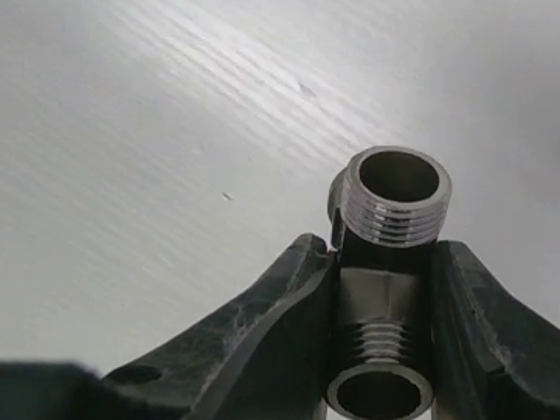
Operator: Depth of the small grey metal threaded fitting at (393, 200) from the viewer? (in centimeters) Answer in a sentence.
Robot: I'd estimate 12.5 centimeters.
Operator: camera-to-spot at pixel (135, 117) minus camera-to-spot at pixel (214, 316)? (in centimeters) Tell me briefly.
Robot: By about 18.7 centimeters.
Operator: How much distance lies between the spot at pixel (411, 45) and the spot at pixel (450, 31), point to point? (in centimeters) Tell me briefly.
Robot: Roughly 1.5 centimeters in a straight line.
